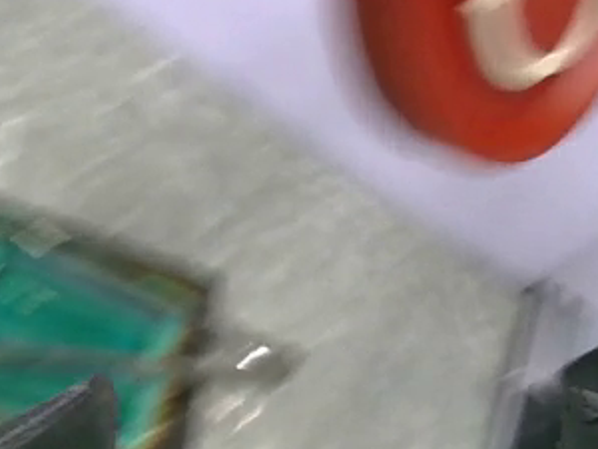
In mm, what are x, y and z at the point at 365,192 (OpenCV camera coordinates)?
(76, -34, 882)

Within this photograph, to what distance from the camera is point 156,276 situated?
626 millimetres

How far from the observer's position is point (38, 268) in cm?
59.0

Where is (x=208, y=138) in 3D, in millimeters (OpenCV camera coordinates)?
(-91, -85, 822)

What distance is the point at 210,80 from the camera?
2.957ft

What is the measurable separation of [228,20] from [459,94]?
76.2 centimetres

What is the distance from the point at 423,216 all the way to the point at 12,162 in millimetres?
459

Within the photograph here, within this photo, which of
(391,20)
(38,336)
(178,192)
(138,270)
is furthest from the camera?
(178,192)

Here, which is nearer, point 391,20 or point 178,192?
point 391,20

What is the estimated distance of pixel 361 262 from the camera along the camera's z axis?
789 millimetres

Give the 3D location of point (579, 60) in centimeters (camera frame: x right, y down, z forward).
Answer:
(8.0, -4.7, 22.3)

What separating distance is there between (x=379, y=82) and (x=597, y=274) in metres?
0.777

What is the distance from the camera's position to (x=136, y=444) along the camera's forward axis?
513 millimetres

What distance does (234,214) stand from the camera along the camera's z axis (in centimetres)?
75.4

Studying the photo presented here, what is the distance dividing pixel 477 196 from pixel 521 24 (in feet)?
2.356

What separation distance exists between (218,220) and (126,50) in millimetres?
245

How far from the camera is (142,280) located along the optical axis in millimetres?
619

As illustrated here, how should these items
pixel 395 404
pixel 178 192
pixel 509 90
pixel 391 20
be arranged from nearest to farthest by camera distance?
pixel 391 20, pixel 509 90, pixel 395 404, pixel 178 192

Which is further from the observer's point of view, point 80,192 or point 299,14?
point 299,14

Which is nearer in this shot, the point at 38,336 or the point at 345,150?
the point at 38,336

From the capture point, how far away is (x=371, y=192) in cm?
88.8

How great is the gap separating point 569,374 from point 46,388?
0.398 m

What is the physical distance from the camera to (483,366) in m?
0.756
